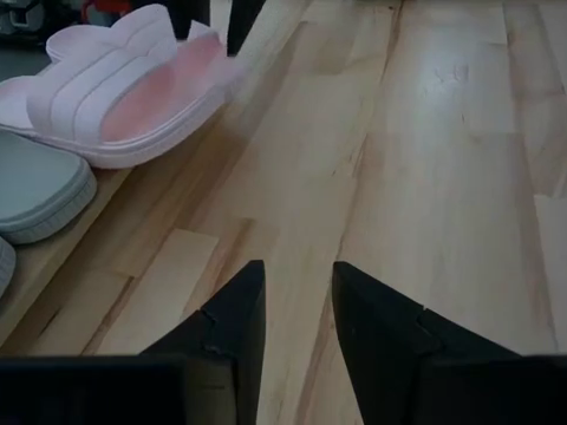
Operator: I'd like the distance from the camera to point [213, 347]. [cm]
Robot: 6.0
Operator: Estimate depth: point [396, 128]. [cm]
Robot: 39.0
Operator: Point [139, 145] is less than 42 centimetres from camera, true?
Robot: yes
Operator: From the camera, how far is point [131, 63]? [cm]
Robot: 29.3
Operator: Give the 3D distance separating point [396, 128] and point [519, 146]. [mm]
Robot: 110
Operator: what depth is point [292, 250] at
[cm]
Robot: 29.4
